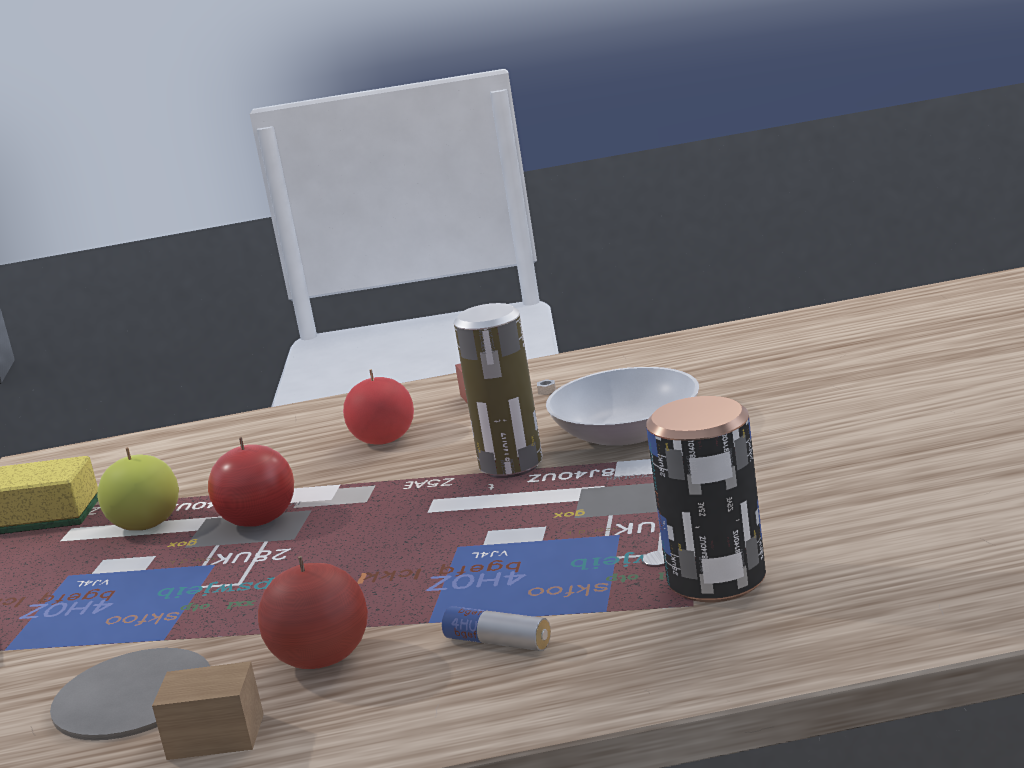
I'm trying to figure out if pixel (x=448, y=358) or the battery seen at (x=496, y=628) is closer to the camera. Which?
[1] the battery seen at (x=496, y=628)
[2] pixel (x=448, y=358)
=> 1
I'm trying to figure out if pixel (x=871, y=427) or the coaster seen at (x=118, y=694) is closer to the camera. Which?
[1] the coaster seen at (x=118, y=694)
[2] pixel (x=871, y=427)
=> 1
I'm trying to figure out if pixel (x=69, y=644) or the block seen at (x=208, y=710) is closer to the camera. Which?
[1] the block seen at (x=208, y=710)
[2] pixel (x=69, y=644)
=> 1
